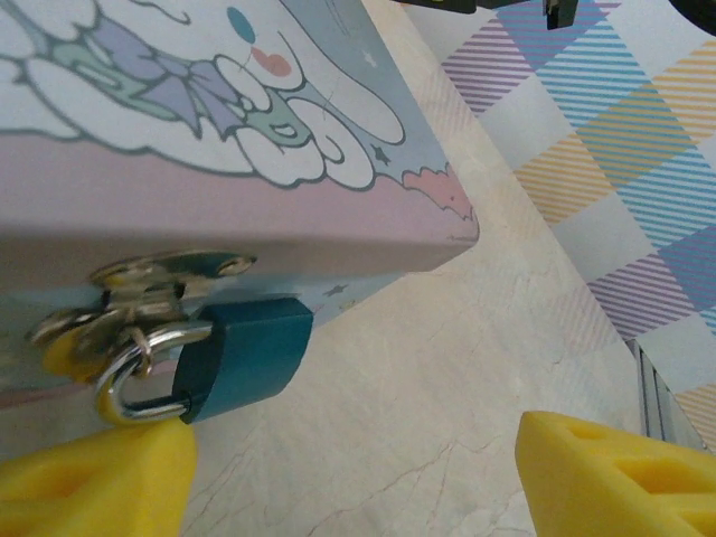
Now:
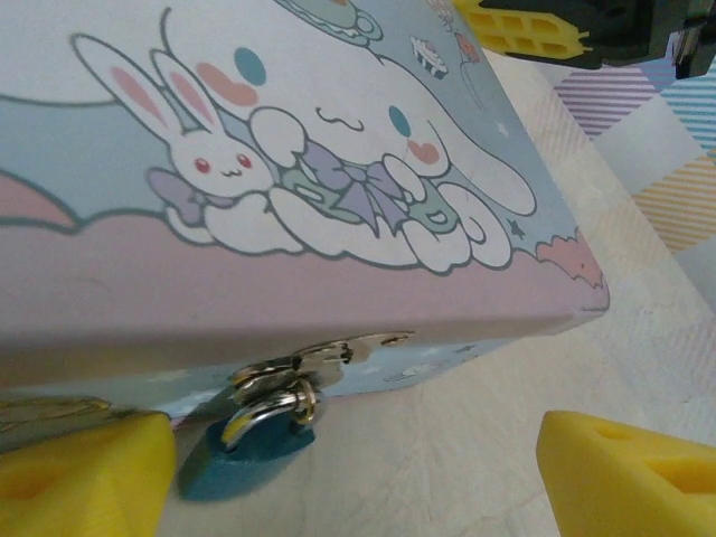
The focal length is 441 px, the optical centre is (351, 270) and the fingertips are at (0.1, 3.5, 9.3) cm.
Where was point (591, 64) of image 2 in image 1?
[467, 6]
